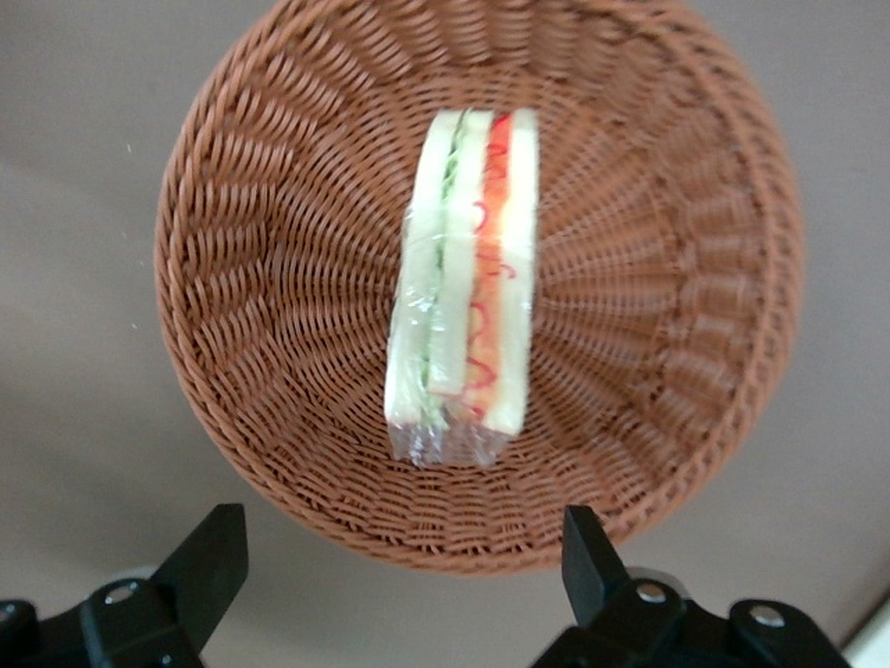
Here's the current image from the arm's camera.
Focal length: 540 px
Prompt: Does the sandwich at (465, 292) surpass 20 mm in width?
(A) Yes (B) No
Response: A

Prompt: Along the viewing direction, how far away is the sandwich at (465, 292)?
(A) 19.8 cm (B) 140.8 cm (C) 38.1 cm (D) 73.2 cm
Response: A

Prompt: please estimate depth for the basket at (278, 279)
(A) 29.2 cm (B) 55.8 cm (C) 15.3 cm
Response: A

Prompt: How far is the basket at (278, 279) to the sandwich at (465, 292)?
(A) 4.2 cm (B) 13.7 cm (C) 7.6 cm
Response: B

